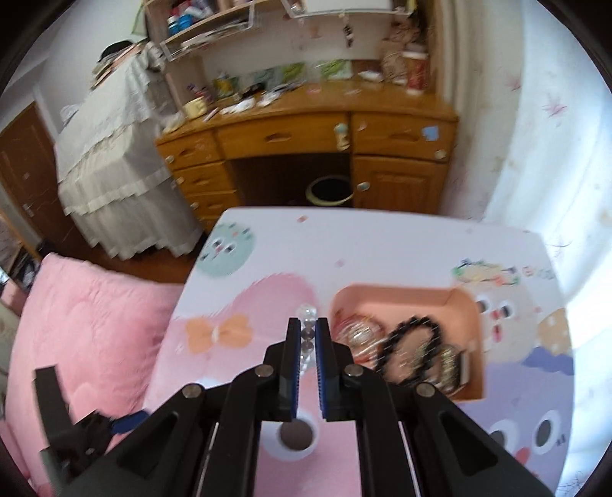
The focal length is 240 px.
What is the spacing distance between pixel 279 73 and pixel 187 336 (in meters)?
1.231

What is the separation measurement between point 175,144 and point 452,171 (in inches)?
41.97

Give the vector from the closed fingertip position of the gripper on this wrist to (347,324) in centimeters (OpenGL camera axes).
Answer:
(4.7, -3.7, -14.2)

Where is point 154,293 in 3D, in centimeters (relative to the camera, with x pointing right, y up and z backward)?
(-40.6, -8.0, -52.6)

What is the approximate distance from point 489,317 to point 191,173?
1.117 m

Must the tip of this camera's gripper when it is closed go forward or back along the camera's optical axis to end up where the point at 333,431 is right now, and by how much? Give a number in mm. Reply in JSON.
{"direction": "forward", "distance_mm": 77}

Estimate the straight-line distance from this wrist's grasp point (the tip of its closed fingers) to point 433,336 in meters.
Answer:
0.161

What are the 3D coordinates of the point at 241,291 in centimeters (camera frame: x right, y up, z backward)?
(-9.5, -4.1, -33.1)

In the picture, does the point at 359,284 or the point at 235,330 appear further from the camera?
the point at 235,330

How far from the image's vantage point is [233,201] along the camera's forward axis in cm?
100.4

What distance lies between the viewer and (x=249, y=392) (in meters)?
0.067

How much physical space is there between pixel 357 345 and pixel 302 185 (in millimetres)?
1133

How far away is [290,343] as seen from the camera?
0.098 m

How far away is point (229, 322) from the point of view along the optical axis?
1.001ft

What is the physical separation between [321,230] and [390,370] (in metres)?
0.235

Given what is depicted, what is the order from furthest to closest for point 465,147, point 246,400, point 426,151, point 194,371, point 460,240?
point 426,151 > point 465,147 > point 460,240 > point 194,371 > point 246,400

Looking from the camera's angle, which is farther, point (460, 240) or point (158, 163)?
point (158, 163)

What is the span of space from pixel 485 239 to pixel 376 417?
39.1 cm

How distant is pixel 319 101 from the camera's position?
61.7 cm

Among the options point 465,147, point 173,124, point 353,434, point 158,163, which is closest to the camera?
point 353,434

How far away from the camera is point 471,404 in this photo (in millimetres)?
185

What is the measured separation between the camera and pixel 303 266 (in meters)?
0.339

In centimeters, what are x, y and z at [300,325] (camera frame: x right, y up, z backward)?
(-0.3, -3.1, -11.5)

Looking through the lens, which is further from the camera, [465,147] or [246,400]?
[465,147]

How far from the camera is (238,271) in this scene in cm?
35.3

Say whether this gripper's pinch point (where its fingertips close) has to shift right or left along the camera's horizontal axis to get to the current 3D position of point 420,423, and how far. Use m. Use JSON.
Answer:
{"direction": "right", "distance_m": 0.033}

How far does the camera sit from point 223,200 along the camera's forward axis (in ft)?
3.319
